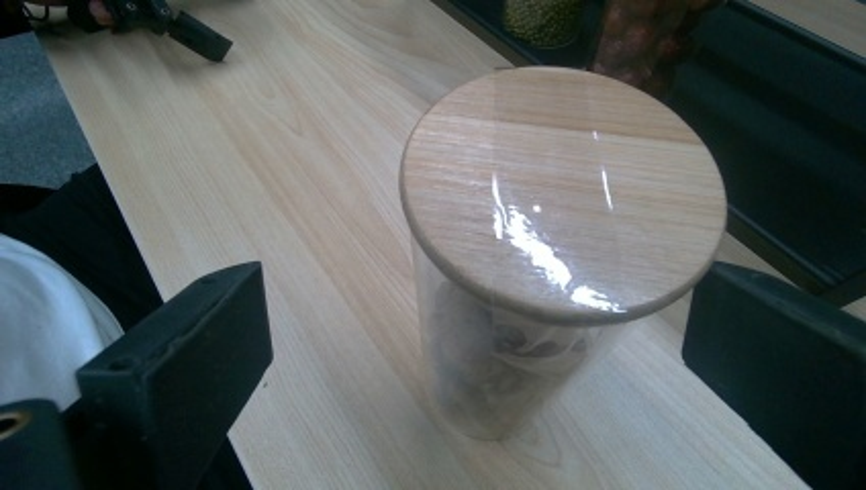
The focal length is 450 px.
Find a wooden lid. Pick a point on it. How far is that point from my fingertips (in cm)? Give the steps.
Where the fingertips would meet: at (467, 271), depth ≈ 11.2 cm
Wooden lid: at (564, 192), depth ≈ 9.8 cm
Ahead = object depth − fingertip depth = 9.8 − 11.2 = -1.4 cm
Right of the fingertips ≈ 2.0 cm
Down from the fingertips ≈ -1.8 cm
Distance = √(ahead² + right² + down²) = √((-1.4)² + 2.0² + (-1.8)²) = 3.0 cm
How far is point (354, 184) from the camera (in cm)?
29.9
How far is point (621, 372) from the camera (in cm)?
23.5
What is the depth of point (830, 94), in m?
0.325
